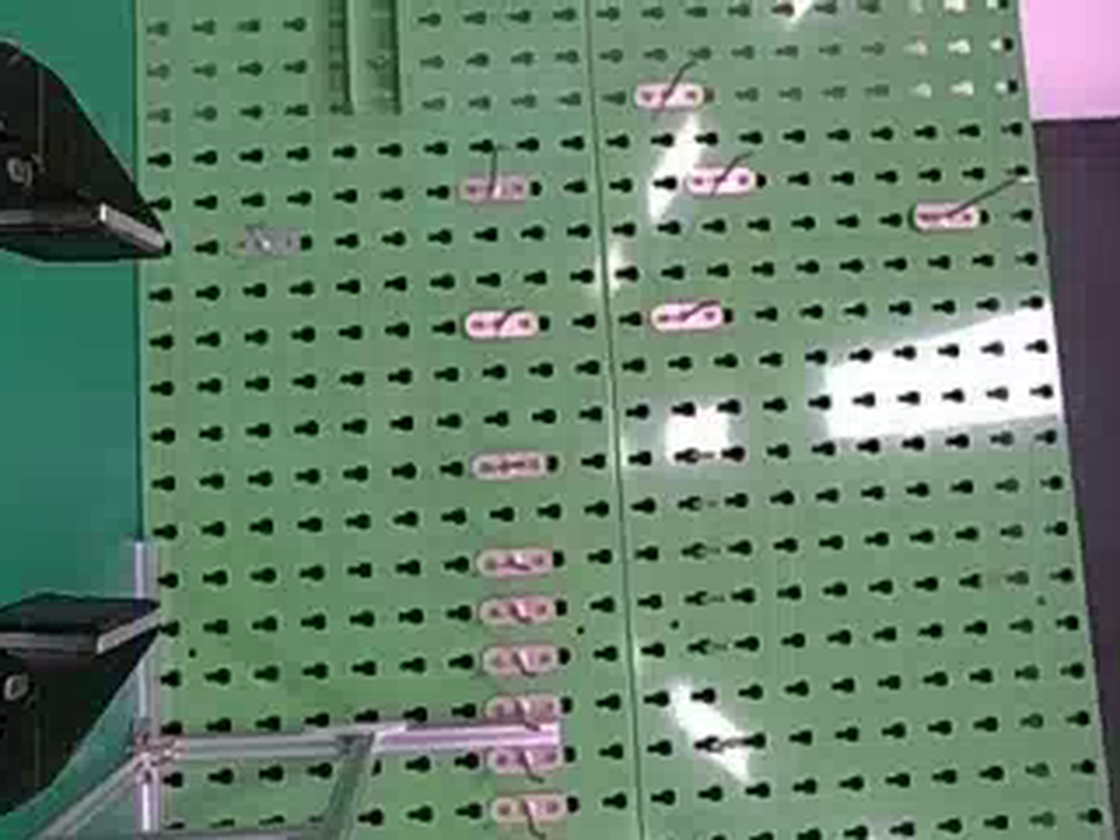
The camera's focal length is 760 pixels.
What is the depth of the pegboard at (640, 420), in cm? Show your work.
True span ≈ 98.4 cm
Edge pixels: (145, 420), (1058, 420)
Apparent span = 1058 - 145 = 913 px
Distance from the camera = focal length · true span / apparent span = 760 · 98.4 / 913 = 81.9 cm
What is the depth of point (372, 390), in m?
0.797
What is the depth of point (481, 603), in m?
0.782
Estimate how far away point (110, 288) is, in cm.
73.6
